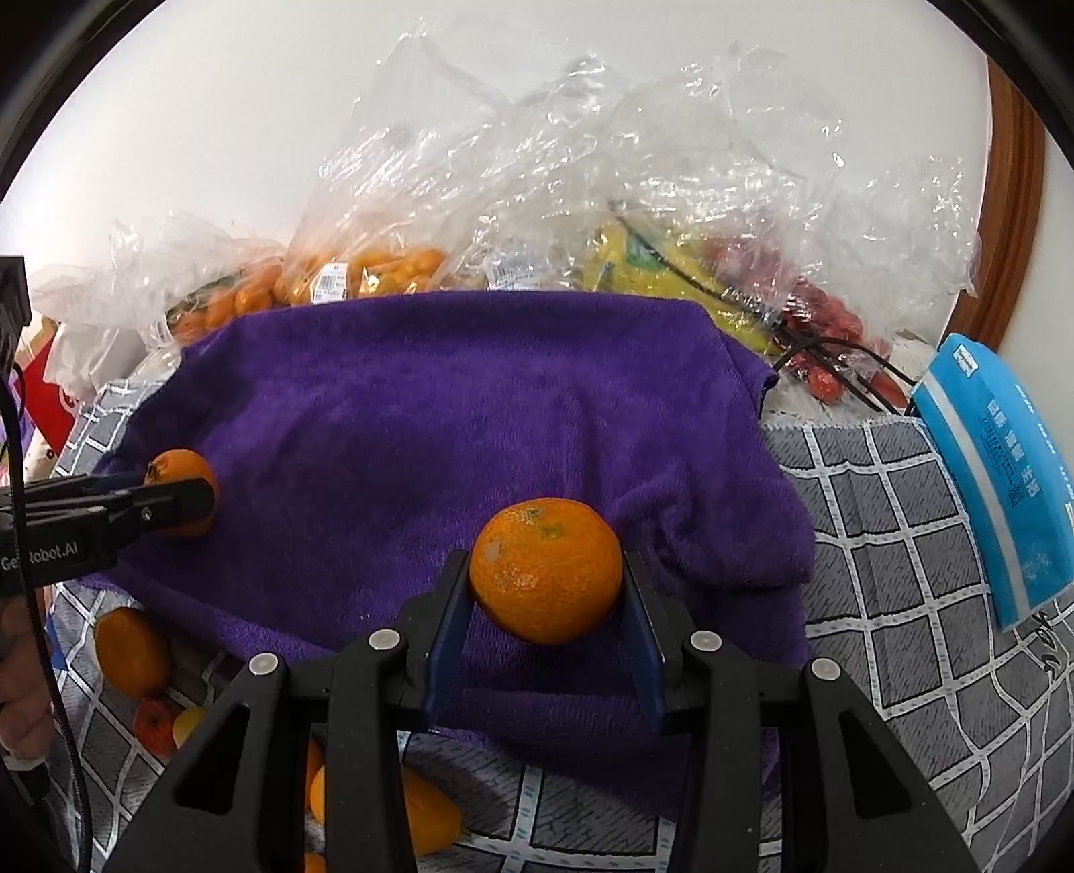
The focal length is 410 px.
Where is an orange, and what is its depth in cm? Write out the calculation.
Pixel: (546, 562)
Endpoints: (469, 571), (621, 571)
Apparent span = 621 - 469 = 152 px
Real span ~ 3.9 cm
Distance from the camera = focal length * real span / apparent span = 410 * 3.9 / 152 = 10.5 cm
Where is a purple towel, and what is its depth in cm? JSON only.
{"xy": [363, 438], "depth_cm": 19.1}
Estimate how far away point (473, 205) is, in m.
0.264
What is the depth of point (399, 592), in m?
0.136
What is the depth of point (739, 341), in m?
0.223
